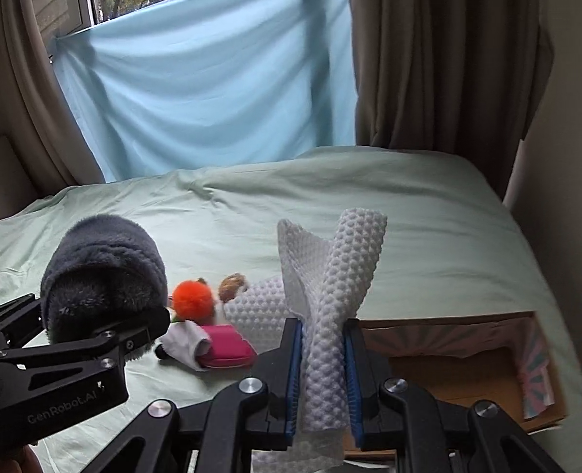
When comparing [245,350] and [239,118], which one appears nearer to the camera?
[245,350]

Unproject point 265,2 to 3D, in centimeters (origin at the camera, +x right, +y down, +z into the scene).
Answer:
(-10.6, -77.1, 75.4)

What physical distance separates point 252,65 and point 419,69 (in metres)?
0.557

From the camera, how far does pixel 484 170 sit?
842mm

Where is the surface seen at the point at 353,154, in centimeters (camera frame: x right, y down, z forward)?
(16.6, -22.6, 78.2)

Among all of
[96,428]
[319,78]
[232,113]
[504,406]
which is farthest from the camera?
[232,113]

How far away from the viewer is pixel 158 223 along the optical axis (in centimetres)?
76.5

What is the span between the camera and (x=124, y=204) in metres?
0.878

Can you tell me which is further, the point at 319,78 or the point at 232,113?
the point at 232,113

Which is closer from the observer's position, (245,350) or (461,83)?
(245,350)

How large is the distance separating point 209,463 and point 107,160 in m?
1.518

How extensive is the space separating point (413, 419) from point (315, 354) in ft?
0.166

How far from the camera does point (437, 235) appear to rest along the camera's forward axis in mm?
576

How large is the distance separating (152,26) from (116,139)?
1.763 feet

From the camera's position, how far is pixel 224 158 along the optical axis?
1167 millimetres

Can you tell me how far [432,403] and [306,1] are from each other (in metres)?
1.056

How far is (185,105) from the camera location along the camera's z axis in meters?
1.020

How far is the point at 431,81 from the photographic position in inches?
27.71

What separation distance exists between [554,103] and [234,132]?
1.088 meters

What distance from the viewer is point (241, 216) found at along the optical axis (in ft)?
2.382

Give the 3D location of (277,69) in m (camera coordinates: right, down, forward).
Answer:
(-0.059, -0.578, 0.912)

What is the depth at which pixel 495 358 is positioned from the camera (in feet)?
1.153

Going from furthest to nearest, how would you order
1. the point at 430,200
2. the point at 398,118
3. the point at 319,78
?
1. the point at 319,78
2. the point at 398,118
3. the point at 430,200
